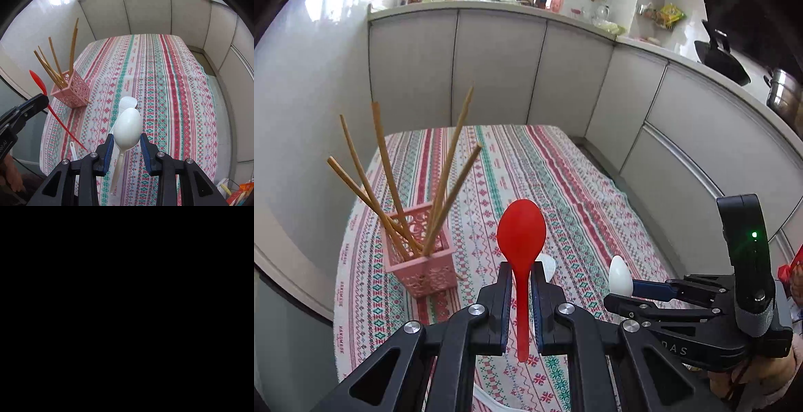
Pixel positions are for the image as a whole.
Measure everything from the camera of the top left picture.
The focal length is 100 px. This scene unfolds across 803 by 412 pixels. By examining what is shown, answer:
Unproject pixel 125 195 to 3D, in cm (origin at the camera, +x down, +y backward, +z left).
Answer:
(20.2, -17.0, 0.5)

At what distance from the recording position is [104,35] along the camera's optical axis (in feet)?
2.590

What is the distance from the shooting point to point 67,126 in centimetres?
27.0

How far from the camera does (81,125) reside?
263 mm

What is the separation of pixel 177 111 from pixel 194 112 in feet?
0.183

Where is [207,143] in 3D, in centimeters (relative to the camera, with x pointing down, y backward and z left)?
(8.4, -18.1, -20.8)

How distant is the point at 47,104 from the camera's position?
10.1 cm

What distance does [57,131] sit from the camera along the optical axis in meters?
0.269

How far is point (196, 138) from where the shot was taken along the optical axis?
0.195 meters

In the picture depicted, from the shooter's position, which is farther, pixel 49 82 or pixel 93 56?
pixel 49 82

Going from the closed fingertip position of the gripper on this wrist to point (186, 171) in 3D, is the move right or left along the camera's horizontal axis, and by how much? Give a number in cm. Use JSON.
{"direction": "right", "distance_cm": 4.4}

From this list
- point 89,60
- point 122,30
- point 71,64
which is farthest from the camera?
point 122,30

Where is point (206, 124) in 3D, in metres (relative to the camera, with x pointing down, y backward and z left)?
(0.035, -0.201, -0.213)

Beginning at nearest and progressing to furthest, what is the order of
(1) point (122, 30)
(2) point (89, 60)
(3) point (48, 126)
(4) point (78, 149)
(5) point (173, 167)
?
(5) point (173, 167) → (4) point (78, 149) → (3) point (48, 126) → (2) point (89, 60) → (1) point (122, 30)

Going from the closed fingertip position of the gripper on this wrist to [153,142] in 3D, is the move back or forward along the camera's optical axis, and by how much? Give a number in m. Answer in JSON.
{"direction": "forward", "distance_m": 0.086}

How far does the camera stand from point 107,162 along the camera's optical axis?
0.079 metres

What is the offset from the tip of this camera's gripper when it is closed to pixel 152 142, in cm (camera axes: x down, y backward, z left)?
(3.7, -8.7, -5.8)

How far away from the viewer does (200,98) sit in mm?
230

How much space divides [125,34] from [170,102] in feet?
3.083

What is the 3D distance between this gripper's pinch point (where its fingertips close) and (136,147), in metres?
0.103

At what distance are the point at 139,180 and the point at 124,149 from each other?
136mm

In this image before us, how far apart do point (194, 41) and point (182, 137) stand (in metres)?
1.081

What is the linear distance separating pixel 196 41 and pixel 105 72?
1.046m

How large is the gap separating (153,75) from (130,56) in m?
0.153

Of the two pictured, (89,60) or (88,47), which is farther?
(88,47)

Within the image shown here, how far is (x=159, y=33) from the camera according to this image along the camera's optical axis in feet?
2.283

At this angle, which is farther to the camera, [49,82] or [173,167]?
[49,82]
